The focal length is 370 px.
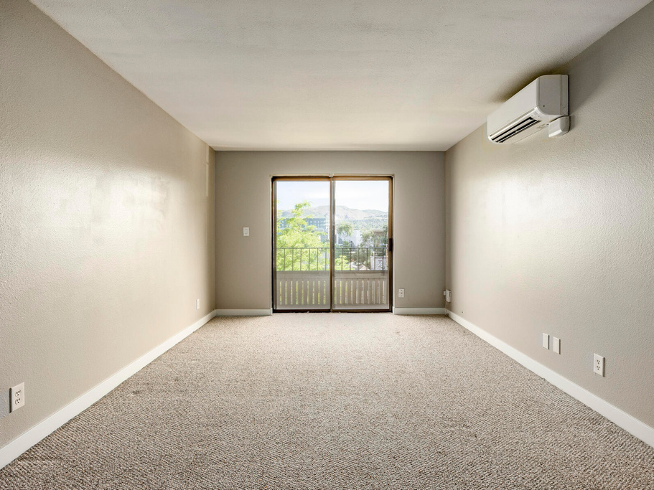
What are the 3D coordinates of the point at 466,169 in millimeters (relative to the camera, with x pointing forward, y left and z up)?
(4405, -1648, 889)

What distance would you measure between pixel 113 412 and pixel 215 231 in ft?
10.1

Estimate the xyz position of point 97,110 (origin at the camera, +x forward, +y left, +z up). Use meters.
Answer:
(2.42, 1.50, 0.88)

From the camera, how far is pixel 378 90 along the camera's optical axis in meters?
2.94

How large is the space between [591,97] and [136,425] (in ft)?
10.9

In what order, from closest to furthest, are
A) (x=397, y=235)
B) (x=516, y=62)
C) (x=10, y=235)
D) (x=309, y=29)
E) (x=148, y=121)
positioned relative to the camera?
(x=10, y=235) → (x=309, y=29) → (x=516, y=62) → (x=148, y=121) → (x=397, y=235)

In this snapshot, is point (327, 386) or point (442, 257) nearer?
point (327, 386)

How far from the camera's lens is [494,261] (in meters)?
3.68

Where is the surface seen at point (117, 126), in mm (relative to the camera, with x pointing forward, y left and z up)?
(2654, 1503, 850)

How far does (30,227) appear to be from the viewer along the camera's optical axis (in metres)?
1.88

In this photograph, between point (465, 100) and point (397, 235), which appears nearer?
point (465, 100)

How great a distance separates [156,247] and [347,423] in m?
2.25

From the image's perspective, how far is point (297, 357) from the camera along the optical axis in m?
3.30

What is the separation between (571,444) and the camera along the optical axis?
1.90 meters

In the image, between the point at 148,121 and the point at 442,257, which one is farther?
the point at 442,257

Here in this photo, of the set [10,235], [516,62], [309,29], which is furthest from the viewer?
[516,62]

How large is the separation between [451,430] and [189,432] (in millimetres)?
1410

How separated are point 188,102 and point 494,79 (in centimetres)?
247

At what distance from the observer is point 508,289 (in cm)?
341

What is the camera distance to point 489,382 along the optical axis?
2742mm

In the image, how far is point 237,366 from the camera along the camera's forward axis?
305 centimetres

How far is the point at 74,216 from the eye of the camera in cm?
220

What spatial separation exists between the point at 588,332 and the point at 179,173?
12.2ft
